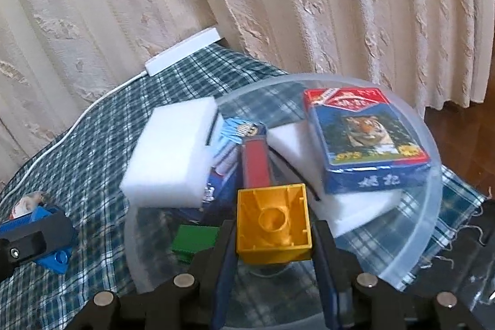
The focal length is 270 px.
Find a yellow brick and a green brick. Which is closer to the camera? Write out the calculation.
Yellow brick: at (273, 224), depth ≈ 11.5 cm
Green brick: at (194, 238), depth ≈ 15.8 cm
Comparison: 11.5 < 15.8
Closer: yellow brick
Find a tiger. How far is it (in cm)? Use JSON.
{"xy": [363, 139], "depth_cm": 14.4}
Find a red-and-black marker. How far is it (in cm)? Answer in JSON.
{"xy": [257, 166], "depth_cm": 18.3}
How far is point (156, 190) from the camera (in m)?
0.168
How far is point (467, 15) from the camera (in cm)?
76.5
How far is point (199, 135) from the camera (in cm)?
18.5
